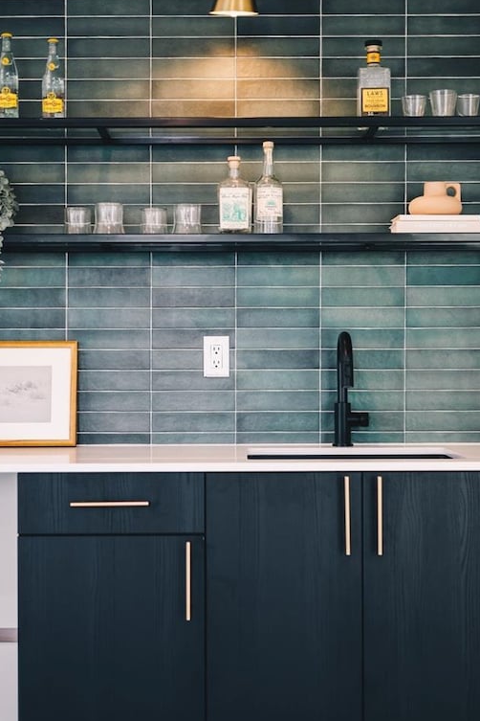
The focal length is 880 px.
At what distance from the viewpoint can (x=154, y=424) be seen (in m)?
2.77

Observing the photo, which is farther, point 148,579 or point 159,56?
point 159,56

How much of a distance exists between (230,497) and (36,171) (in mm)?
1261

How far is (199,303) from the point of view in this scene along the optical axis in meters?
2.77

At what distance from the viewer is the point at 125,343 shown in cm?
278

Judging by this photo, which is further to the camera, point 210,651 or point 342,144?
point 342,144

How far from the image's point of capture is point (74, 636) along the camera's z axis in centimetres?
221

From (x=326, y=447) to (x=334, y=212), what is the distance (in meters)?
0.74

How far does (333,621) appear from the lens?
2209 mm

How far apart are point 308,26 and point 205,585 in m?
1.74

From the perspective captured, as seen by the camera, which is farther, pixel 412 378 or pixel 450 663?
pixel 412 378

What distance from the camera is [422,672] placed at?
87.0 inches

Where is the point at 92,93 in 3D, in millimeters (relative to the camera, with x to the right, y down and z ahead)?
(-466, -842, 2780)

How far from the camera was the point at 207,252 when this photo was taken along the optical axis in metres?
2.76

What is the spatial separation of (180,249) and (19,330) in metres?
0.57

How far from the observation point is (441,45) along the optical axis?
2.78 m

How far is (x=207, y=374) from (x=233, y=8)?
1.07m

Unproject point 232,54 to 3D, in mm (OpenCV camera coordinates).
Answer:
(-23, -966, 2784)

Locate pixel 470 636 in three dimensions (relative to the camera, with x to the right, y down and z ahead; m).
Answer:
(0.58, 0.69, 2.21)

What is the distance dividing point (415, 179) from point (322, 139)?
322 mm

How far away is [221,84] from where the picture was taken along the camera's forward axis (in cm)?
278
